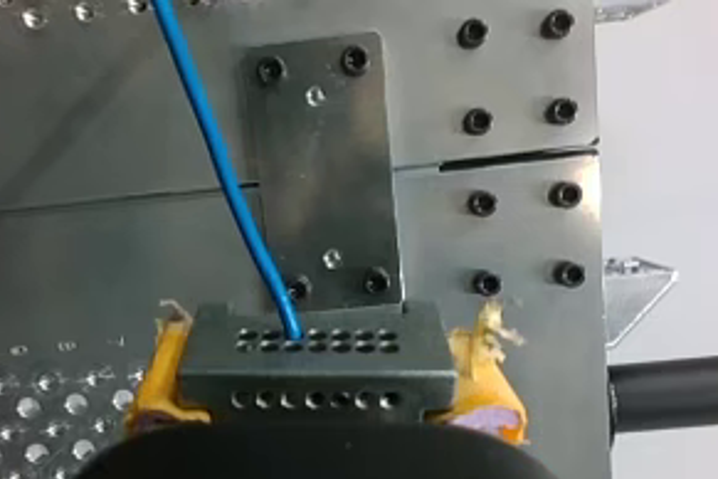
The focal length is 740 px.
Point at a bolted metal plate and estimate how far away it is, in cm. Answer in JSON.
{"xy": [317, 117], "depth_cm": 27.3}
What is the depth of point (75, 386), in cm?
30.4
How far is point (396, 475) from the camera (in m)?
0.080
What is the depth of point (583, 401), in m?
0.289
